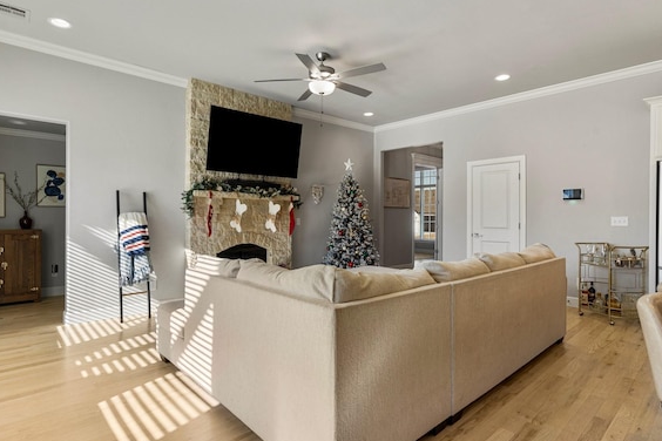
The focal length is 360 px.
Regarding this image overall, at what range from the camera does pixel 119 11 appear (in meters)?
3.18

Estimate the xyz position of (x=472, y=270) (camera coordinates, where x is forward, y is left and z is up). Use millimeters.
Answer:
(2410, -948, -336)

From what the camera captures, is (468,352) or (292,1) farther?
(292,1)

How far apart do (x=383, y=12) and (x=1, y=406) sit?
163 inches

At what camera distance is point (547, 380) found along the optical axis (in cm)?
274

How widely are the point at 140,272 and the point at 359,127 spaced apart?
4736 mm

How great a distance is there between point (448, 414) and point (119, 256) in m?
3.98

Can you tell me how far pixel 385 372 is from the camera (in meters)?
1.69

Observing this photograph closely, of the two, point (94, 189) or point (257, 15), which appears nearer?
point (257, 15)

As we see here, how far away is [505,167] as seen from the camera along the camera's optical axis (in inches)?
219

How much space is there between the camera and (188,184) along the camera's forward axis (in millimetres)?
4786

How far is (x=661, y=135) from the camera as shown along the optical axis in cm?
379

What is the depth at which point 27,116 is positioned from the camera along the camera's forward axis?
3.77m

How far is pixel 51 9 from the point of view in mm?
3167

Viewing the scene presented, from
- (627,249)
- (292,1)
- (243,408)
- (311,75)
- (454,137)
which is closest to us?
(243,408)

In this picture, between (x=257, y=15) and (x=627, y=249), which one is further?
(x=627, y=249)

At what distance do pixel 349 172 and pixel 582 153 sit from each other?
3419 millimetres

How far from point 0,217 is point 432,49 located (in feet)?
20.8

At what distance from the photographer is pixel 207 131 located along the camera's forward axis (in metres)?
4.91

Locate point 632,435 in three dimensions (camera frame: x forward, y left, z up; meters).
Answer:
(2.06, -1.71, -1.23)

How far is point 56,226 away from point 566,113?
777cm

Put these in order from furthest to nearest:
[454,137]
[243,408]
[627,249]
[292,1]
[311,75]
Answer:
[454,137], [627,249], [311,75], [292,1], [243,408]

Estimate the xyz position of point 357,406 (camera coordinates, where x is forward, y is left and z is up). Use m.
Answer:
(1.56, -0.11, -0.81)
